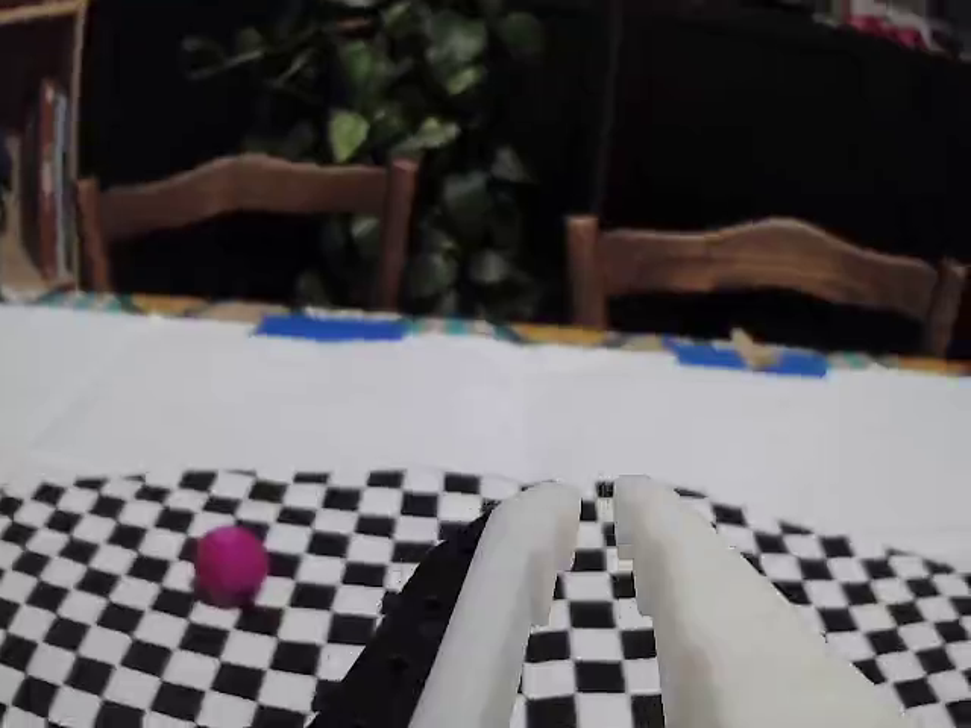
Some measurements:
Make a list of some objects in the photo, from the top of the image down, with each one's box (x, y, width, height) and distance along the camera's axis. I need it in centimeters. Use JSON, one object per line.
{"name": "green leafy plant", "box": [182, 0, 361, 318], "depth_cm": 93.6}
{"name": "book", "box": [36, 79, 22, 200], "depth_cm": 100.1}
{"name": "book", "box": [53, 88, 21, 190], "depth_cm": 103.7}
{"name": "book", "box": [61, 93, 19, 188], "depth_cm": 106.5}
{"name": "book", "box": [14, 103, 27, 168], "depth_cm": 116.0}
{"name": "wooden chair", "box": [77, 153, 340, 156], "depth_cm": 77.7}
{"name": "wooden chair", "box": [567, 217, 398, 139], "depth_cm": 70.7}
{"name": "black white checkered mat", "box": [0, 472, 971, 256], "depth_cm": 28.1}
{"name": "magenta ball", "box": [194, 526, 75, 81], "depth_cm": 30.5}

